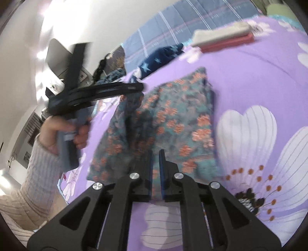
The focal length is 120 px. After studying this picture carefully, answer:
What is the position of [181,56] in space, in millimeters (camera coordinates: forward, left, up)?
(426, -113, 274)

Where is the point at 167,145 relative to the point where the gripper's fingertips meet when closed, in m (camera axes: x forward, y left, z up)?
(0.053, -0.020, 0.001)

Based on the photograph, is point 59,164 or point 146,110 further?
point 146,110

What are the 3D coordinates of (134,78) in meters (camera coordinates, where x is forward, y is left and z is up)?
(0.645, 0.112, 0.255)

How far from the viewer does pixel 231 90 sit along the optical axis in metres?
0.16

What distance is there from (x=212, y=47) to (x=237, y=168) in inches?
13.07

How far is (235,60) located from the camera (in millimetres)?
191

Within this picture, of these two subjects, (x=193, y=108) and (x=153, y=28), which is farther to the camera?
(x=153, y=28)

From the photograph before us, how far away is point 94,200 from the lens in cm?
5.2

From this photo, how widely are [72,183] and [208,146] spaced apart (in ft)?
1.82

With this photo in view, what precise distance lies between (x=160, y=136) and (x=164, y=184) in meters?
0.13

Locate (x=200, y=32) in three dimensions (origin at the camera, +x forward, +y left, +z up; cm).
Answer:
(32.9, -17.9, 34.7)

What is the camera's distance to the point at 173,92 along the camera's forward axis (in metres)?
0.27

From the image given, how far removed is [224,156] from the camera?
12.0 cm

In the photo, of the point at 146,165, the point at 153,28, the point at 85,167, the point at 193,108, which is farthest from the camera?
the point at 153,28

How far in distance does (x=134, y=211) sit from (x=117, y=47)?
1.54 m

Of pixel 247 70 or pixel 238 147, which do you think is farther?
pixel 247 70

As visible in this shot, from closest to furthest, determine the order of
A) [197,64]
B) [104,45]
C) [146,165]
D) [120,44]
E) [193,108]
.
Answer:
[146,165], [193,108], [197,64], [120,44], [104,45]

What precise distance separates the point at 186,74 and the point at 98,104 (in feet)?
2.69

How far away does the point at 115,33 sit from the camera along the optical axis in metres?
1.18

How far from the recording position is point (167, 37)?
2.722 ft

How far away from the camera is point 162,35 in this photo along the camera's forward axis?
0.85 meters

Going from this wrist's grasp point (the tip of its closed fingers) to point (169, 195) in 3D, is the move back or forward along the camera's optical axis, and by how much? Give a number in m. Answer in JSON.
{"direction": "back", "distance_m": 0.063}

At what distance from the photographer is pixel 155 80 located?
0.42 m

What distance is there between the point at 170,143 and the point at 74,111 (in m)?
0.15

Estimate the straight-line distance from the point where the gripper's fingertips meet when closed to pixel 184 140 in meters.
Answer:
0.06

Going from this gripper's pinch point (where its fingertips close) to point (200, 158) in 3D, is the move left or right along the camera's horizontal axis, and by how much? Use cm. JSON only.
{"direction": "right", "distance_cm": 5.5}
